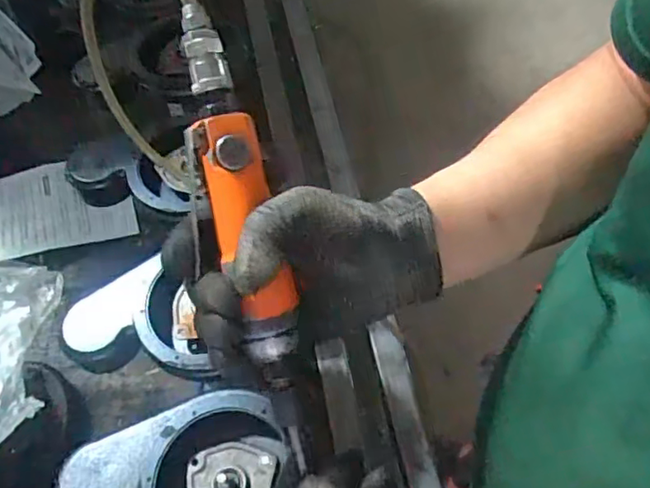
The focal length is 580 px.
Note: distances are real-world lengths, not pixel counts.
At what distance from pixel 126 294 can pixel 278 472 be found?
8.21 inches

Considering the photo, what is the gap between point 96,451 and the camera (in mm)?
472

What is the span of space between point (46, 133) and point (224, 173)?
736 millimetres

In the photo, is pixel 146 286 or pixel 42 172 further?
pixel 42 172

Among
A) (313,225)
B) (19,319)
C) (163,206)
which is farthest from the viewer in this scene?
(163,206)

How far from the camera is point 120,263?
776mm

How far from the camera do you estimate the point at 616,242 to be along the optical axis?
1.007 ft

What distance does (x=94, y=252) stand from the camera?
770 mm

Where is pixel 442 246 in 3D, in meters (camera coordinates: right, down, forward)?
(0.076, 0.001, 0.371)

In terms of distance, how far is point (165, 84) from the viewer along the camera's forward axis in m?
0.655

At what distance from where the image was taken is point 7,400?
48.4cm

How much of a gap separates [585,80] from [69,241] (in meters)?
0.643

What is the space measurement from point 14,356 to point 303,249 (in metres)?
0.321

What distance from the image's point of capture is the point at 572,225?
40.6 centimetres

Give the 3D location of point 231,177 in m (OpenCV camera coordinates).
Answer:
(-0.051, -0.037, 0.321)

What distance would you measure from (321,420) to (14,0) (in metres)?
0.806

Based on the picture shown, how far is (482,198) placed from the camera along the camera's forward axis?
1.227ft

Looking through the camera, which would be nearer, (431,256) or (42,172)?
(431,256)

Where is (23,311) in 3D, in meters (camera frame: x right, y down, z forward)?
(-0.271, 0.060, 0.533)

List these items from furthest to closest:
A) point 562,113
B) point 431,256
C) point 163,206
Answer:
point 163,206, point 562,113, point 431,256

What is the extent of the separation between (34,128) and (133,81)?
37.7 cm

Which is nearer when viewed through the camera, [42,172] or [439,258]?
[439,258]

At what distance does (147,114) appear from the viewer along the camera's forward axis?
0.655m
